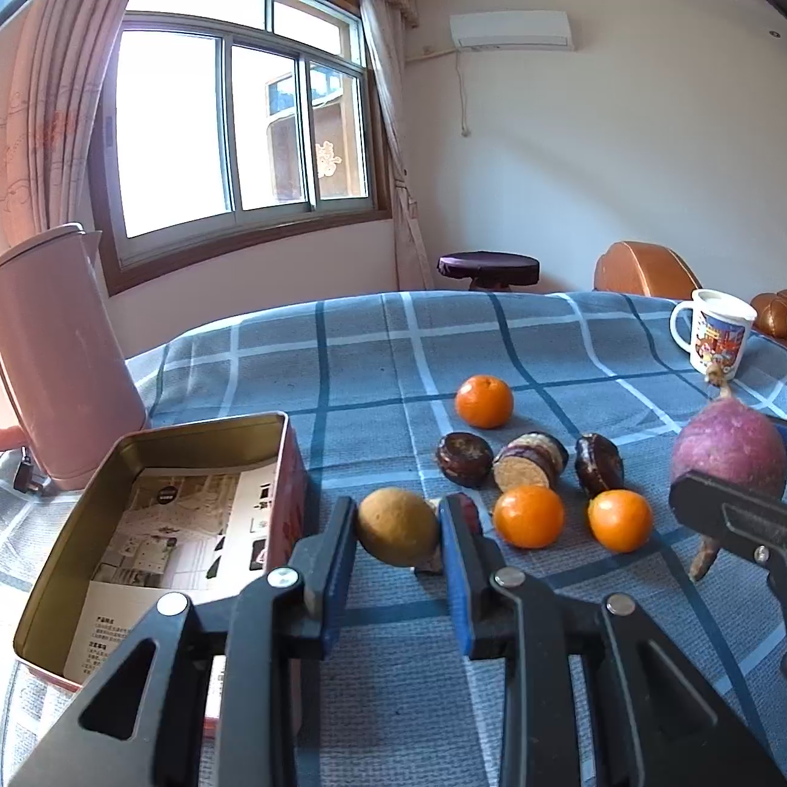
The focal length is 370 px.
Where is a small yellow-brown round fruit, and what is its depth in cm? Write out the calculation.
Location: (395, 520)
Opposite edges: (398, 488), (398, 566)
Size in the image = 566 - 488 = 78 px
True size ≈ 2.4 cm
Depth = focal length * true size / size in the image = 370 * 2.4 / 78 = 11.4 cm
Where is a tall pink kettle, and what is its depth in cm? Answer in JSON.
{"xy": [89, 375], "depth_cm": 24.6}
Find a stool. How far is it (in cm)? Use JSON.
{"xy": [493, 272], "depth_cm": 188.7}
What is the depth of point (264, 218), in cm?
136.8
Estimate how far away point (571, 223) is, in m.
2.01
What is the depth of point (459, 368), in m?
0.39
